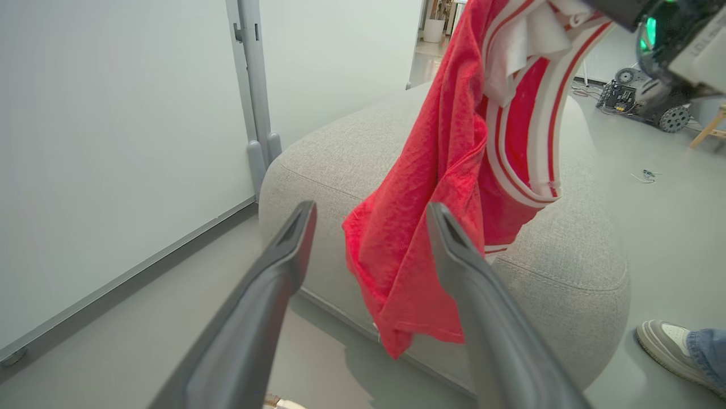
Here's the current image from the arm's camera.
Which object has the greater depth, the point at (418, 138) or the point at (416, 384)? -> The point at (416, 384).
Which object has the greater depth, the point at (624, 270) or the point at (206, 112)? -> The point at (206, 112).
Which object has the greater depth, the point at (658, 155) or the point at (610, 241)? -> The point at (658, 155).
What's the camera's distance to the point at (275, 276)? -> 2.8 inches.
